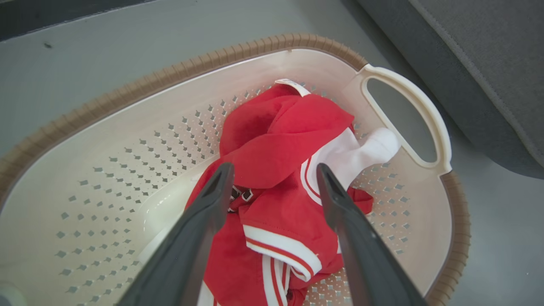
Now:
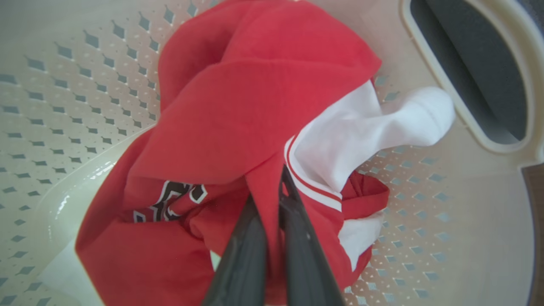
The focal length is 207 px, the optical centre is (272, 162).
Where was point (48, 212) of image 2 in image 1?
[144, 214]
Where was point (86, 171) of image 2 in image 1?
[169, 187]
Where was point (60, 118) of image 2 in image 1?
[166, 154]
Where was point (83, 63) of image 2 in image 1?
[189, 124]
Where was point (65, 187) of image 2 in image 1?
[155, 198]
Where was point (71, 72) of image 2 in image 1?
[182, 129]
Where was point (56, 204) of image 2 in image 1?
[149, 209]
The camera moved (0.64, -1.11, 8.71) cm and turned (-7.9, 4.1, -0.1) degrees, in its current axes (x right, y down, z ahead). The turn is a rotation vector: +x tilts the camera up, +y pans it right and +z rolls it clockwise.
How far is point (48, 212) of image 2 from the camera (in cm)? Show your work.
Match in image 1: (144, 214)
Lens distortion: too large to triangulate
Estimated depth ≈ 15.7 cm
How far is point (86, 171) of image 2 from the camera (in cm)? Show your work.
Match in image 1: (169, 187)
Lens distortion: too large to triangulate
Estimated depth ≈ 17.0 cm
